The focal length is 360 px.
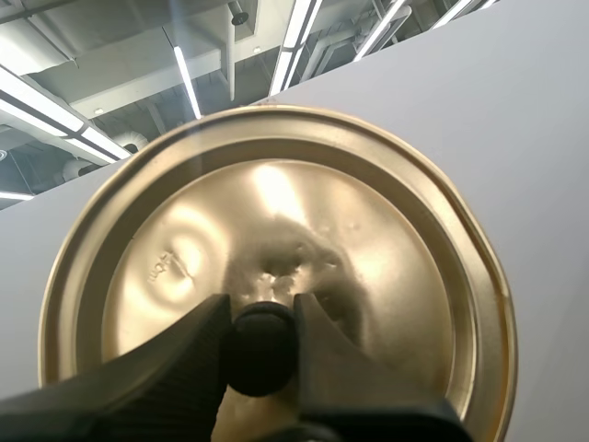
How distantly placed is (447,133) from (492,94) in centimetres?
7.9

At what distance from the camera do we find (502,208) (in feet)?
1.40

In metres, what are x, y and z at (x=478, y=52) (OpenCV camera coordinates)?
(0.221, -0.207, 0.441)

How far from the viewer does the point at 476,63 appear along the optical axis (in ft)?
1.44

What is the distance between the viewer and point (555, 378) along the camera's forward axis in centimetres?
36.8

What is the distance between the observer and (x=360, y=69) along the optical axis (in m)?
0.43

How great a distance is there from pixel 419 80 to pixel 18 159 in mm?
2392

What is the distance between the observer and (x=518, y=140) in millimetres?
442

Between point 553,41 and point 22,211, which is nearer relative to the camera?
point 22,211

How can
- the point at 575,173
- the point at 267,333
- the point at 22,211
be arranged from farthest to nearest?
the point at 575,173 > the point at 22,211 > the point at 267,333

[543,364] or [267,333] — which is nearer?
[267,333]

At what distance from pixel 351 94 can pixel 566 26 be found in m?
0.30

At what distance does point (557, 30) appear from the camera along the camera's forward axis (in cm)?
45.4

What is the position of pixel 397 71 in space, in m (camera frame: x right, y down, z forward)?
(0.116, -0.178, 0.430)

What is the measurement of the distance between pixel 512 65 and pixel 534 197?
0.17 meters

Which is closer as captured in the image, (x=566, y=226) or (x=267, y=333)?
(x=267, y=333)

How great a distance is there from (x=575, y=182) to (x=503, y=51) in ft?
0.61

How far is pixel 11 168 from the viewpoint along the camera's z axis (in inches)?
79.36

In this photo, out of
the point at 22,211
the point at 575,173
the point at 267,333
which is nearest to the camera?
the point at 267,333

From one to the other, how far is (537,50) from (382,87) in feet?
0.70

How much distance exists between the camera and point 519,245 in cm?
41.1

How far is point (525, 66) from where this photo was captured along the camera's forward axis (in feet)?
1.46

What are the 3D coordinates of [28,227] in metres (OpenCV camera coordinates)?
(-0.265, 0.009, 0.344)
